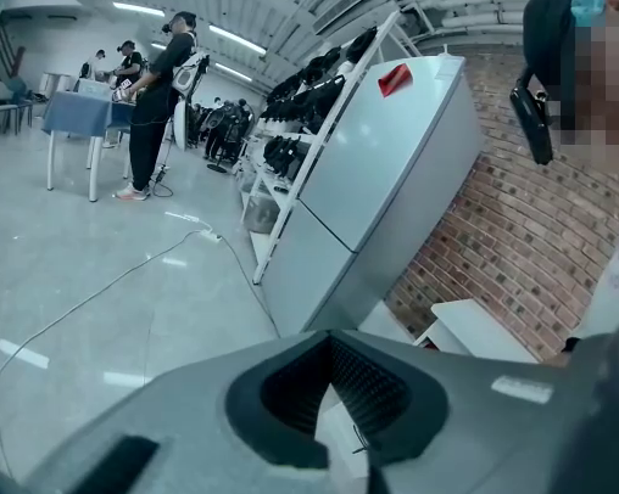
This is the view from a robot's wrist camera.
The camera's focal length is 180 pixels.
(1) Distance from the surface at (211, 84) to the surface at (384, 142)? Answer in a sentence.
Solution: The vector from the surface at (384, 142) to the surface at (211, 84) has a length of 5.798 meters.
(2) Give me the depth of the surface at (299, 72). Answer in a sentence.
Solution: The z-distance from the camera to the surface at (299, 72) is 1.478 meters.
(3) please estimate depth for the surface at (384, 142)
Answer in a sentence.
Solution: The distance from the camera to the surface at (384, 142) is 0.589 meters.
(4) Which of the surface at (211, 84) or the surface at (211, 337) is the shorter distance from the camera? Answer in a sentence.
Solution: Between the surface at (211, 84) and the surface at (211, 337), the one more in the foreground is the surface at (211, 337).
(5) Say whether the surface at (445, 195) sits closer to the lens than the surface at (218, 170) does.
Solution: yes
(6) What's the camera's distance to the surface at (483, 333)? Answer in a sentence.
Solution: The depth of the surface at (483, 333) is 0.398 meters.
(7) How far is the surface at (299, 72) to the surface at (211, 337)? Answer in a sentence.
Solution: The estimated distance from the surface at (211, 337) to the surface at (299, 72) is 2.407 meters.
